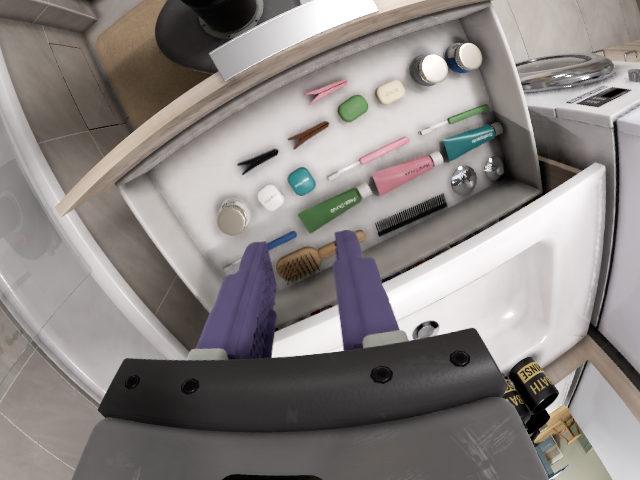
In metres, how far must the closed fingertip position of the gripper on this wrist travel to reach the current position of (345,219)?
0.462

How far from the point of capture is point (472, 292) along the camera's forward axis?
51.6 cm

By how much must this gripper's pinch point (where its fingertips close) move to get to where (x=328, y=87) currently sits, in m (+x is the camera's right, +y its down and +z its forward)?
(0.023, -0.280, 0.326)

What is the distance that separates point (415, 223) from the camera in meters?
0.627

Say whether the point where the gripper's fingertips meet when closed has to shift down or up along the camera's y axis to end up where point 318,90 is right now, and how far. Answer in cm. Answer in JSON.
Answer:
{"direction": "up", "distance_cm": 27.5}

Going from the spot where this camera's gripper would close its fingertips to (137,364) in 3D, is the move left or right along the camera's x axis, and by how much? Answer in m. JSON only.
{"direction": "left", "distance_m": 0.041}

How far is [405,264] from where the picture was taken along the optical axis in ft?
1.763

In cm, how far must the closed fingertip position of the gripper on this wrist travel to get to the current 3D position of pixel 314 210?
42.4

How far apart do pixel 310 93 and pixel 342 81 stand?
6.2cm

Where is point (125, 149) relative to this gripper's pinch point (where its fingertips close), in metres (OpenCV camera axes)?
(-0.221, -0.117, 0.135)

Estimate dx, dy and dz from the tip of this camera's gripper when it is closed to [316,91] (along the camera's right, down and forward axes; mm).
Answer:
(2, -273, 328)

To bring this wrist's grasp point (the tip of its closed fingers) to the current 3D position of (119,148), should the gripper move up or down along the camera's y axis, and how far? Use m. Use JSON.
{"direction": "up", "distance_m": 0.119}

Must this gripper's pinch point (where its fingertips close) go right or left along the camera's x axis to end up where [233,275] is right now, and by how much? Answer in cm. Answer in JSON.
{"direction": "left", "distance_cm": 2.8}

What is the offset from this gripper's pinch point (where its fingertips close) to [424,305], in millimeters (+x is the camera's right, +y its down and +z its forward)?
(153, 80, 234)

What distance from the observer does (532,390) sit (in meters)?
0.427

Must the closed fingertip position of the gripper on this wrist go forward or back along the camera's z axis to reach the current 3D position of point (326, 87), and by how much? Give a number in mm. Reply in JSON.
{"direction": "forward", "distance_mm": 326}

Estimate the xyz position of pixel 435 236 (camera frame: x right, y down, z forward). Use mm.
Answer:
(228, -7, 558)

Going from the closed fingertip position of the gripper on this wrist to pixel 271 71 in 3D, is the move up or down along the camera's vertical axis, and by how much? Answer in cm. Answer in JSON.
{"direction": "up", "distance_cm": 23.1}
